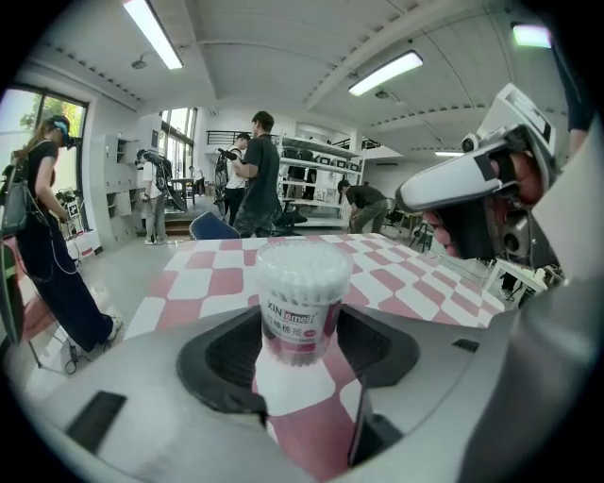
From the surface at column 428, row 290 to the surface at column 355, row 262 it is 0.20 meters.
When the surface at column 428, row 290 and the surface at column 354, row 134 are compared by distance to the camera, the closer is the surface at column 428, row 290.
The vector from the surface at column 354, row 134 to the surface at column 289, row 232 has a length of 3.17 meters.
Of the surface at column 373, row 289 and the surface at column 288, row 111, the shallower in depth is the surface at column 373, row 289.
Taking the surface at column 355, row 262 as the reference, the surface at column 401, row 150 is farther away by 3.41 meters.
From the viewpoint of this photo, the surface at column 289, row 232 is 2.67 meters away.
